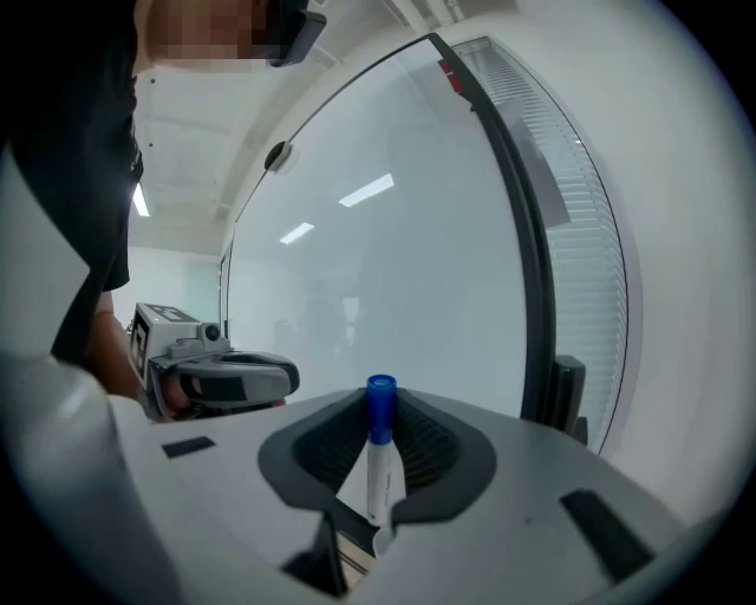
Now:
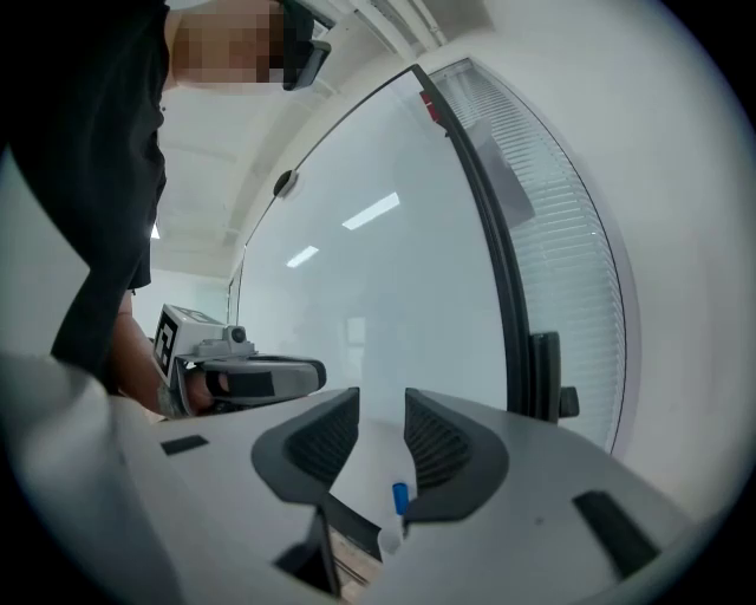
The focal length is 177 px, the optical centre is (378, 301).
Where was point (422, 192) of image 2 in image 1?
[437, 167]
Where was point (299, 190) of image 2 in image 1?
[293, 164]
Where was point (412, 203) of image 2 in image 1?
[425, 180]
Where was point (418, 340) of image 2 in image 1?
[425, 336]
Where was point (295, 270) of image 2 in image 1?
[289, 246]
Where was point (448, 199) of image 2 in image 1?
[468, 178]
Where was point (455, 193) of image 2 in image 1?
[477, 172]
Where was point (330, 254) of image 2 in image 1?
[327, 232]
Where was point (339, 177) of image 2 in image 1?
[340, 148]
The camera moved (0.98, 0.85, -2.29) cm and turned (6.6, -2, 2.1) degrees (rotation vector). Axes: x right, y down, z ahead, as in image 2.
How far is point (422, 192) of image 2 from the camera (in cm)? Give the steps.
Same point in image 1: (437, 167)
Lens distortion: too large to triangulate
Estimated depth ≈ 18.8 cm
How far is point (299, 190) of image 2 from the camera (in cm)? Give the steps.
Same point in image 1: (293, 164)
Lens distortion: too large to triangulate
Estimated depth ≈ 43.7 cm
